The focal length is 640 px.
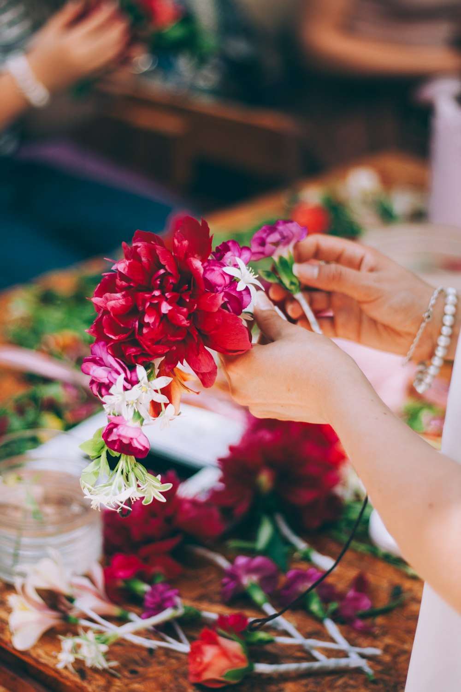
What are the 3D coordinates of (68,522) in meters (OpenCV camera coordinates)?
(-0.17, 0.18, 0.66)

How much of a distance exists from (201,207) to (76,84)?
1.74 metres

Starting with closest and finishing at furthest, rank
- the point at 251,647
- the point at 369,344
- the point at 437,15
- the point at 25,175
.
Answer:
the point at 251,647 < the point at 369,344 < the point at 25,175 < the point at 437,15

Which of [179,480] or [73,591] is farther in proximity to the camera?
[179,480]

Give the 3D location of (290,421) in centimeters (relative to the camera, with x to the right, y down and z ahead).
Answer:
(7, 9, 76)

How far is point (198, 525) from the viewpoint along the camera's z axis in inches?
28.0

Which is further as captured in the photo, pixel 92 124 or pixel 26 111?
pixel 92 124

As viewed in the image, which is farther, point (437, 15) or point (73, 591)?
point (437, 15)

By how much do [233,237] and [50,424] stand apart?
58cm

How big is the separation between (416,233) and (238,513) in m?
0.59

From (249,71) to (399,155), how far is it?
1326 millimetres

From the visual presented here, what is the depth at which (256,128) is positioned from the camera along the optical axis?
8.57 feet

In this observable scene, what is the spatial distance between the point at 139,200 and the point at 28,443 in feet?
4.11

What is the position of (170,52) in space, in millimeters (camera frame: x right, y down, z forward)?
(-168, -821, 1777)

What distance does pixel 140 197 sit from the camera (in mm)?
1965

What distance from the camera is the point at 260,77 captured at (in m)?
3.23

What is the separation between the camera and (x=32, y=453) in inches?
32.2

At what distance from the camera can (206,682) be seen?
0.57 metres

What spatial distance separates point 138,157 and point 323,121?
0.93 m

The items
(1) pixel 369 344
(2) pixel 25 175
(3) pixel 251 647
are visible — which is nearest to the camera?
(3) pixel 251 647

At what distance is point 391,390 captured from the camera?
959 millimetres

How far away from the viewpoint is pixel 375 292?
697 millimetres

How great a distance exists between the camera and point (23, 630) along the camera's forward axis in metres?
0.60
